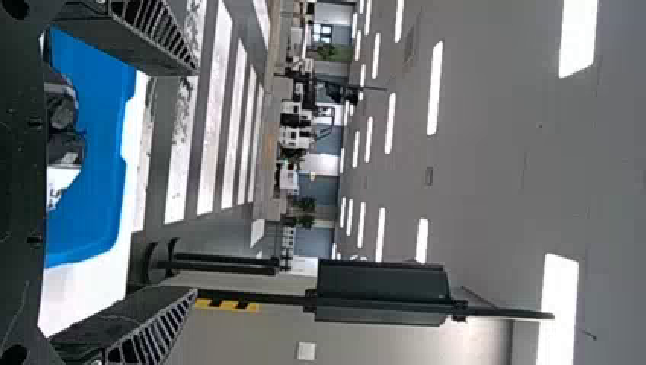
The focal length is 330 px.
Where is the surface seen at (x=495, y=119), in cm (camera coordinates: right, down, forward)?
(151.6, -54.3, 289.0)

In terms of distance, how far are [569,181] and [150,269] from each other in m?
2.776

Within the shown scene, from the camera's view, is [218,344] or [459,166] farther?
[459,166]

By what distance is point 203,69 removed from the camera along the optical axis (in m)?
2.960

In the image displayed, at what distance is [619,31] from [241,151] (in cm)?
415.9

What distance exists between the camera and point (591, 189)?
1.851m

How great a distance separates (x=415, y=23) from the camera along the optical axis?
17.827ft

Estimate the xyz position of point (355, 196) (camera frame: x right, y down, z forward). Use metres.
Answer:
(0.923, 0.470, 9.570)

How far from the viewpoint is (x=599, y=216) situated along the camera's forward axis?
70.56 inches

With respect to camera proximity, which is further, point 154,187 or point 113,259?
point 154,187

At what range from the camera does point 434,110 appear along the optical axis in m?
4.333

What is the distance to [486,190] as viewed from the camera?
9.636 ft

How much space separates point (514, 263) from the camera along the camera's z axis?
2.476 metres

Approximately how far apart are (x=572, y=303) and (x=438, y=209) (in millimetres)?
2066

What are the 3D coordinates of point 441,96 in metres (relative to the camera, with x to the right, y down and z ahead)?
(1.471, -1.061, 4.129)

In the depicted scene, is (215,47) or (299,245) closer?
(215,47)

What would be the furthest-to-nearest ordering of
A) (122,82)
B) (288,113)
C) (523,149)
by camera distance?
(288,113) > (523,149) > (122,82)

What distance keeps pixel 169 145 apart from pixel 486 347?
273.8 cm

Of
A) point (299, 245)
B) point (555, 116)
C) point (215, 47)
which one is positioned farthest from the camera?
point (299, 245)

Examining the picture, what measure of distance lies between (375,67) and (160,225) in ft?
24.068

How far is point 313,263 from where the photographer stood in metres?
11.516

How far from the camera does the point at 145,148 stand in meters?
2.070

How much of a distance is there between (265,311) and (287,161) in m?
6.809
